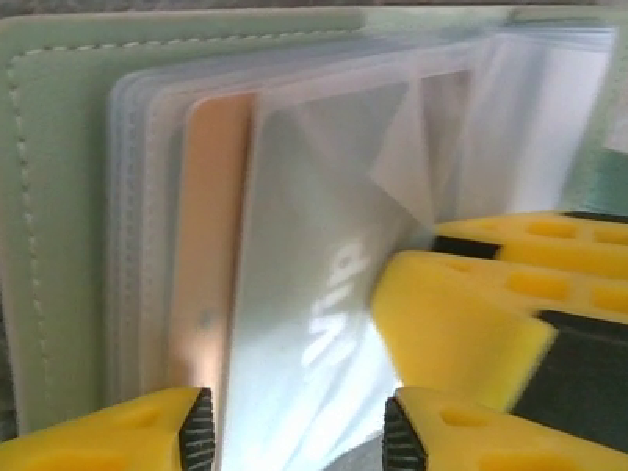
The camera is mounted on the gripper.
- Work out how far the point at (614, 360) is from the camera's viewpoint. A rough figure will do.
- ~9 centimeters
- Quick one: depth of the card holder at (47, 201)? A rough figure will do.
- ~8 centimeters
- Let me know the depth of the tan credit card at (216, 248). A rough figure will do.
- ~9 centimeters
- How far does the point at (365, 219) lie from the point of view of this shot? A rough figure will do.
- ~11 centimeters
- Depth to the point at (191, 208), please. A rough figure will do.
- ~9 centimeters
